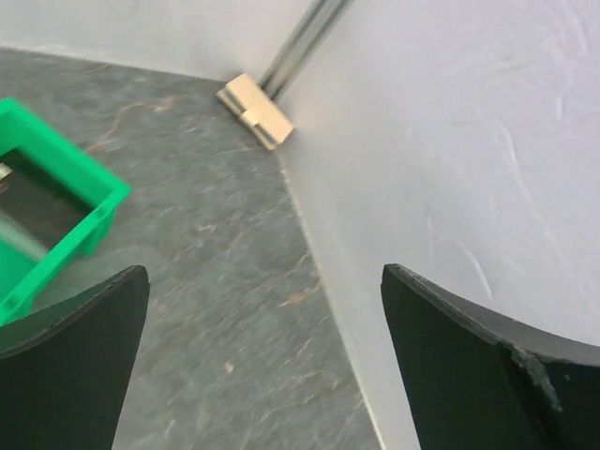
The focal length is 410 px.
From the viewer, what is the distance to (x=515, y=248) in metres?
0.362

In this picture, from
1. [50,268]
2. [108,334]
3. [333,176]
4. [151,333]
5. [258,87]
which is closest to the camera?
[108,334]

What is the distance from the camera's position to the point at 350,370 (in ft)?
1.524

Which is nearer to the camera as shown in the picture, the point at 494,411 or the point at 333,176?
the point at 494,411

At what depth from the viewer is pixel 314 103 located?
556mm

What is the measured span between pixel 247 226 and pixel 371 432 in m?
0.266

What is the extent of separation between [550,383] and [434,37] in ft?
1.359

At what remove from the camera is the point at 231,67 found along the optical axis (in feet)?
1.839

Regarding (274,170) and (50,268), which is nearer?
(50,268)

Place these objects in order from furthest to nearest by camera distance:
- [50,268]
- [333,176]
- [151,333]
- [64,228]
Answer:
1. [333,176]
2. [151,333]
3. [64,228]
4. [50,268]

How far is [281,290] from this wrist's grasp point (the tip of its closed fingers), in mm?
317

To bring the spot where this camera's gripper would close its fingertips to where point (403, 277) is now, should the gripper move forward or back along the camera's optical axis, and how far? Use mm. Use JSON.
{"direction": "back", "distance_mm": 19}

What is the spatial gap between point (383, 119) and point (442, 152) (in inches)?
3.41

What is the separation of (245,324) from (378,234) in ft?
0.605

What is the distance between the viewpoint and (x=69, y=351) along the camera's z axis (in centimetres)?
8.6

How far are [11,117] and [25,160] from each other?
0.038 metres

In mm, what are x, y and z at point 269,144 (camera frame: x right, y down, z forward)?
(-43, -109, 553)

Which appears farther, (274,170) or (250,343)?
(274,170)

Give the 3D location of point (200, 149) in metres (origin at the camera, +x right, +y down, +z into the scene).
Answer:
(-0.123, -0.092, 0.487)

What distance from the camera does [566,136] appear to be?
1.074 feet

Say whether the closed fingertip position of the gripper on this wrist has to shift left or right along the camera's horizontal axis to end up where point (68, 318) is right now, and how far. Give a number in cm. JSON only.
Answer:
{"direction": "left", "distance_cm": 4.0}

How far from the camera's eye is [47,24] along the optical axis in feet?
1.317

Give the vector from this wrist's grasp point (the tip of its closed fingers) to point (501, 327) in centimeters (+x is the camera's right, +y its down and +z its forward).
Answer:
(5.6, 0.4, -5.9)

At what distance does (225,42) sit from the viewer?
51.4 centimetres

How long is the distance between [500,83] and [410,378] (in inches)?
12.77

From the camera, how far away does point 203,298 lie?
1.316 feet

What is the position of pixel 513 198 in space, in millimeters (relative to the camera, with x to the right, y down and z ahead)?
(182, -23, 362)
